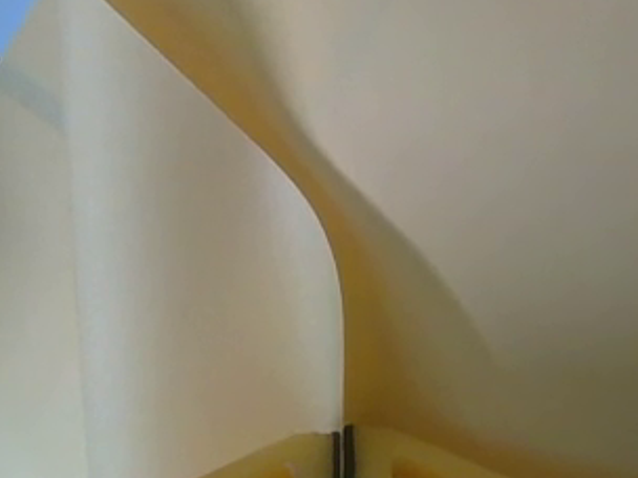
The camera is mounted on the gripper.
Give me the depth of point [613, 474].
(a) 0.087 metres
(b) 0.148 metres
a
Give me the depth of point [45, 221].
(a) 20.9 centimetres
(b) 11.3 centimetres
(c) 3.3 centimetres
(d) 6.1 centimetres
b
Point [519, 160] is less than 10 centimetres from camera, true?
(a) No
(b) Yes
b
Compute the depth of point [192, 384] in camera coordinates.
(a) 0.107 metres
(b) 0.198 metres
a
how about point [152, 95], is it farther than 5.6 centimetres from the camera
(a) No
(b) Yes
b
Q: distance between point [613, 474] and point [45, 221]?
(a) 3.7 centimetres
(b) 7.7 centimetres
b
